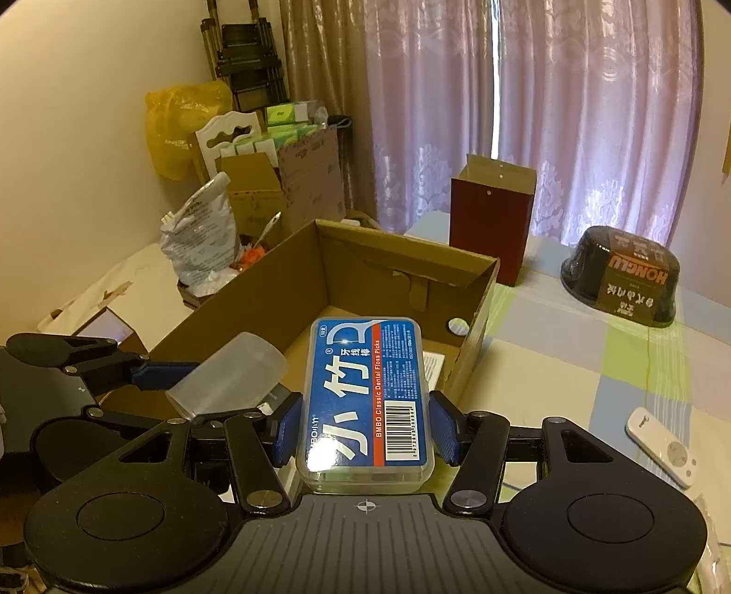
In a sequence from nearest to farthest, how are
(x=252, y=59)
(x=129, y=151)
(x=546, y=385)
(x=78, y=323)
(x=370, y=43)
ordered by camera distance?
1. (x=546, y=385)
2. (x=78, y=323)
3. (x=129, y=151)
4. (x=370, y=43)
5. (x=252, y=59)

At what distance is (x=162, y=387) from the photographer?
18.7 centimetres

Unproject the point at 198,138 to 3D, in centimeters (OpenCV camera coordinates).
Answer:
(-61.1, -59.2, 108.1)

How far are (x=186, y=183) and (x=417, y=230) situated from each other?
1.278 meters

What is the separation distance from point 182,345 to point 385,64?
4.815ft

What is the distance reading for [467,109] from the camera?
1.245 meters

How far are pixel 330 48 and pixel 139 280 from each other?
1369 mm

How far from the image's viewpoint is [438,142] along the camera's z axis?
1.397m

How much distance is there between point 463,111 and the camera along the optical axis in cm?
126.3

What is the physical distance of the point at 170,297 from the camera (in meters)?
1.019

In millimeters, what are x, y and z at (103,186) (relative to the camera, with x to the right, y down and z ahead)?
(-1055, -462, 1058)

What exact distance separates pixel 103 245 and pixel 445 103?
1.557 meters

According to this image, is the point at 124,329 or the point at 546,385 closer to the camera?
the point at 546,385

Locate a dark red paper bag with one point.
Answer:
[493, 226]

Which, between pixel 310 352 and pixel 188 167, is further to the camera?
pixel 188 167

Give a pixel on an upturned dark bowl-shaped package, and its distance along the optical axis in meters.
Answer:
[623,277], 0.386 meters

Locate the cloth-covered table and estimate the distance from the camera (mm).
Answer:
(576, 366), 353 mm

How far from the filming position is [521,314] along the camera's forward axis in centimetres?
43.1

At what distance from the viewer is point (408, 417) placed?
0.121 meters

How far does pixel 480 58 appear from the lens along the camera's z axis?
1.068 metres
